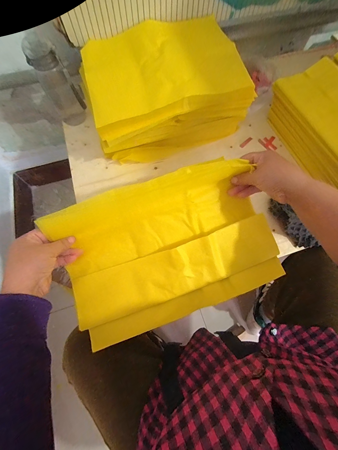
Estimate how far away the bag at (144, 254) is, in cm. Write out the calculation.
Opposite edges: (72, 291), (264, 216)
True size ≈ 35.5 cm
Size in pixels = √((264 - 72)² + (291 - 216)²) = 206 px
Focal length ≈ 200 px
Depth = focal length · true size / size in pixels = 200 · 35.5 / 206 = 34.5 cm
